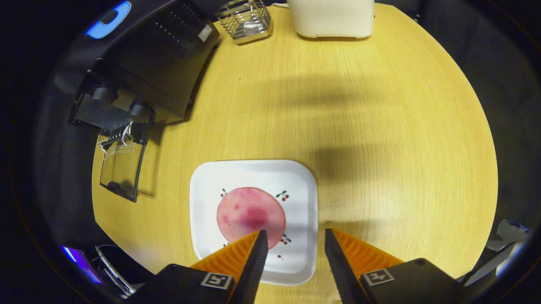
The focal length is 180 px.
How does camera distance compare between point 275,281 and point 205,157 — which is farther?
point 205,157

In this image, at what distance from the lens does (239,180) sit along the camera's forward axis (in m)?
0.202

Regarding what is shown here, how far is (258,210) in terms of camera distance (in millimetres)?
182

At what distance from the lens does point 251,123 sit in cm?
21.5

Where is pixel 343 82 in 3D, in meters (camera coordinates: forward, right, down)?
(0.182, 0.082, -0.096)

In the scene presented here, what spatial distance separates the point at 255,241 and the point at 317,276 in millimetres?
101

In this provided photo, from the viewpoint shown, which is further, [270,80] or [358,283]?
[270,80]

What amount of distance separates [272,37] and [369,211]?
1.086ft

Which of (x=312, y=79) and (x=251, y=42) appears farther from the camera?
(x=251, y=42)

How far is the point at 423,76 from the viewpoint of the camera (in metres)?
0.142

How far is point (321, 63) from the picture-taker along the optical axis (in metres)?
0.200

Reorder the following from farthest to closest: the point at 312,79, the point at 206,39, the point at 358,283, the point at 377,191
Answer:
the point at 206,39
the point at 312,79
the point at 377,191
the point at 358,283

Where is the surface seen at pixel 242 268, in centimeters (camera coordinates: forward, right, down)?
(7.9, -1.9, 7.5)

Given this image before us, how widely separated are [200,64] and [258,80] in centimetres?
13.3

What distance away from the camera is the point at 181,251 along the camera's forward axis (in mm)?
223

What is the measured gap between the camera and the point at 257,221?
179 millimetres

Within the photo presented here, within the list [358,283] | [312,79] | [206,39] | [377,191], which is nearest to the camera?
[358,283]

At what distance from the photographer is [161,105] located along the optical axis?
19.9 cm

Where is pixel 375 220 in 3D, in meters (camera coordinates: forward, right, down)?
(0.137, 0.100, 0.076)

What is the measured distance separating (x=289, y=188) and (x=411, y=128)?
5.90 inches

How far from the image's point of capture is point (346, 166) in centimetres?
16.1

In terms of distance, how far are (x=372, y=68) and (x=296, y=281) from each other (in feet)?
0.993
